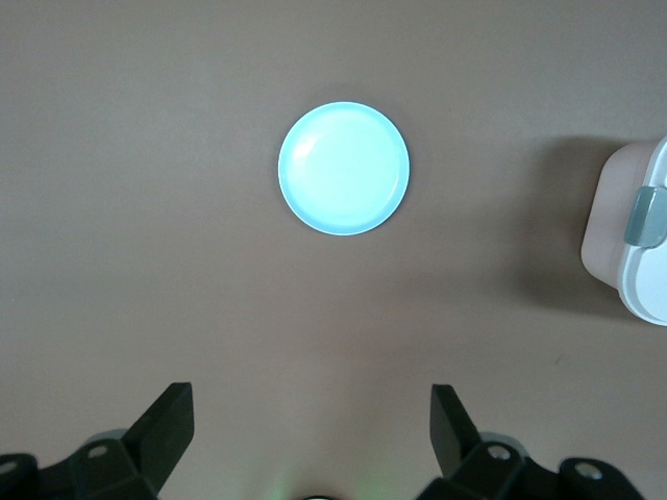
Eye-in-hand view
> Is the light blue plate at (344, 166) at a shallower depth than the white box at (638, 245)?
No
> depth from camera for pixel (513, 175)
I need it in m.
0.577m
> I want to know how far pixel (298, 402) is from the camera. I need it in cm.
66.5cm
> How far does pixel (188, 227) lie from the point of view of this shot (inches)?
24.1in
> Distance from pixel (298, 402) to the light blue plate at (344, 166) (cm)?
38.8cm
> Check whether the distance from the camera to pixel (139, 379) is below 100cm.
Yes
